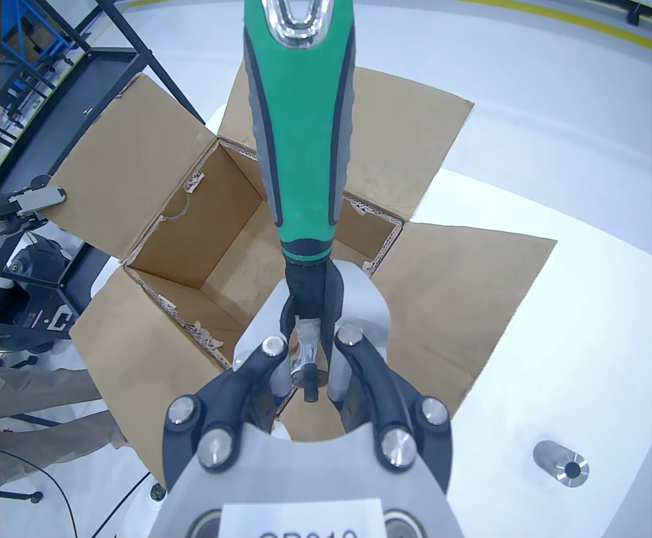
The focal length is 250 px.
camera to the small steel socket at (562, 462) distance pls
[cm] 23.8
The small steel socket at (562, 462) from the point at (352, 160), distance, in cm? 41.0
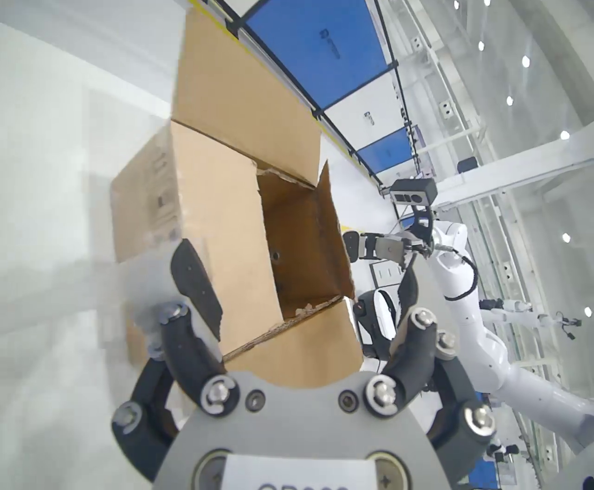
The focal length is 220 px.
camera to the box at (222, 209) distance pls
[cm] 23.7
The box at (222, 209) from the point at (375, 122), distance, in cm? 390.8
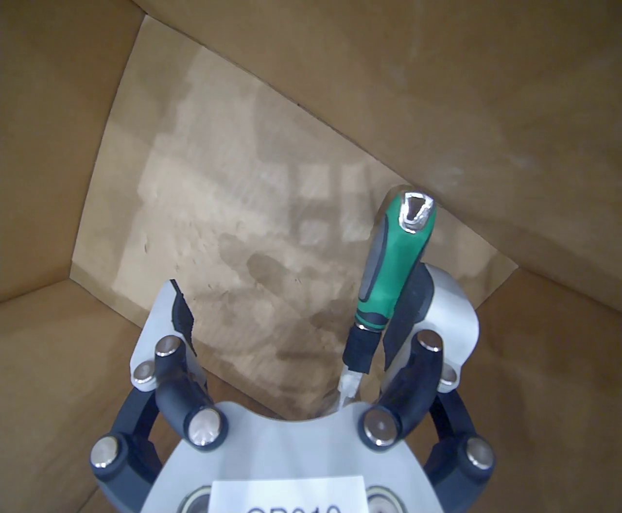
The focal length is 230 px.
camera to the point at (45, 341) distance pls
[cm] 17.6
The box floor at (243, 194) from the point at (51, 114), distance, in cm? 13.7
